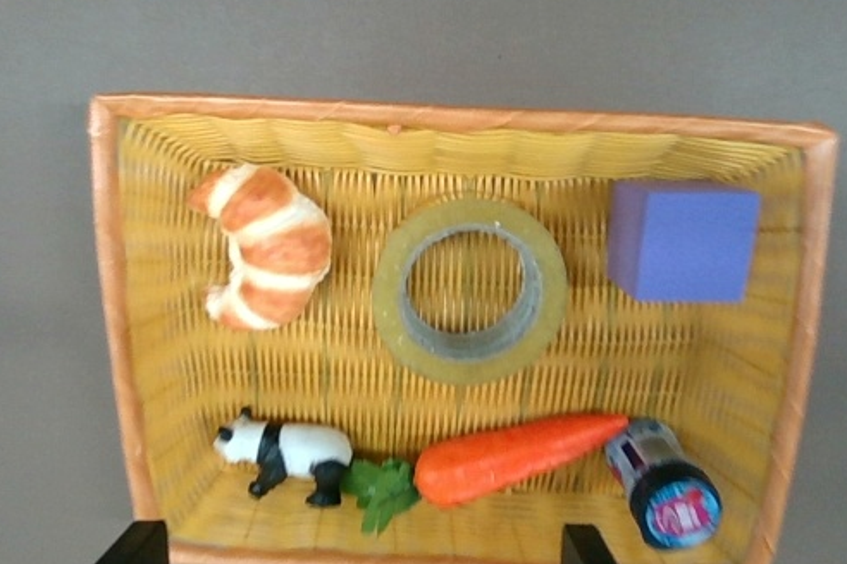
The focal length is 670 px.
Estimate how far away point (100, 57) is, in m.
0.404
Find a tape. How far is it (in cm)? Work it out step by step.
Location: (488, 355)
Opposite edges: (372, 292), (567, 292)
Size in pixels = 567 - 372 = 195 px
Actual size ~ 11.1 cm
Distance = focal length * actual size / size in pixels = 670 * 11.1 / 195 = 38.1 cm
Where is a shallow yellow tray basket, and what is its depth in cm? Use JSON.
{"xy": [720, 372], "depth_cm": 42.5}
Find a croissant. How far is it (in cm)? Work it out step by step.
Location: (281, 234)
Opposite edges: (250, 164), (278, 325)
Size in pixels = sqrt((278 - 250)**2 + (325 - 164)**2) = 163 px
Actual size ~ 9.5 cm
Distance = focal length * actual size / size in pixels = 670 * 9.5 / 163 = 39.0 cm
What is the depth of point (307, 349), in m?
0.443
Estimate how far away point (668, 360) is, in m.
0.438
